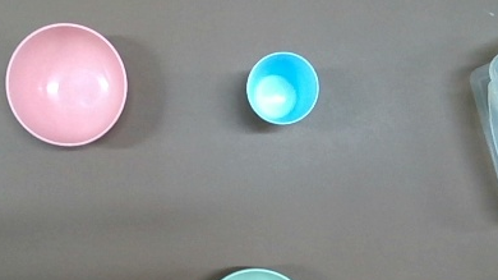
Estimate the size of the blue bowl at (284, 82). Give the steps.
Actual size ≈ 8.1 cm
Opposite edges: (282, 53), (282, 124)
Size in pixels = 124 - 53 = 71 px
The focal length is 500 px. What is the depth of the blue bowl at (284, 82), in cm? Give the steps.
Depth = focal length * actual size / size in pixels = 500 * 8.1 / 71 = 57.0 cm
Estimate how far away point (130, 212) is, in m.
0.61
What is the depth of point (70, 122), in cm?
58.5
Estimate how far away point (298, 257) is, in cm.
62.0
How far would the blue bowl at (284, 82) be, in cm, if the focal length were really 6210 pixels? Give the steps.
Depth = focal length * actual size / size in pixels = 6210 * 8.1 / 71 = 708.5 cm
